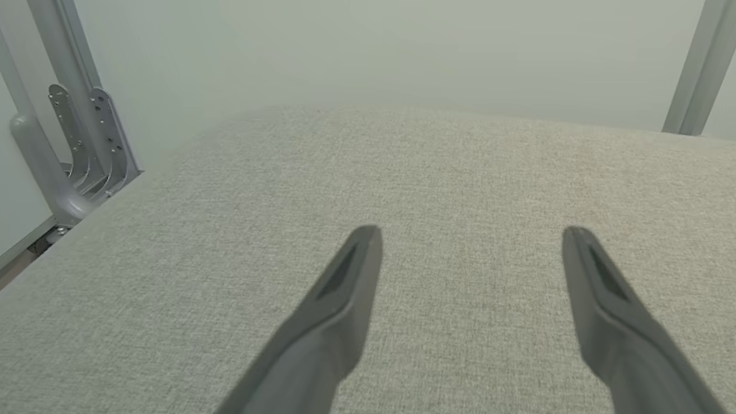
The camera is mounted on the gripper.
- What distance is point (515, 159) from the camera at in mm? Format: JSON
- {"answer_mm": 353}
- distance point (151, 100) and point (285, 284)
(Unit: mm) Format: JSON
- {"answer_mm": 743}
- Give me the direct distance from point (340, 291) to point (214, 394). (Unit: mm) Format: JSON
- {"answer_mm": 152}
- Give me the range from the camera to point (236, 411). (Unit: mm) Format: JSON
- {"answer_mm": 68}
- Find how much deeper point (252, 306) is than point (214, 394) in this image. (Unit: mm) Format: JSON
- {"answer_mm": 38}
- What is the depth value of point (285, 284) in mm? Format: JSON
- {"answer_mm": 258}
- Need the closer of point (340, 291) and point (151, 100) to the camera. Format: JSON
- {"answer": "point (340, 291)"}
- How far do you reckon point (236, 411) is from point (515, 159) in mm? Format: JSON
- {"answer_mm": 324}
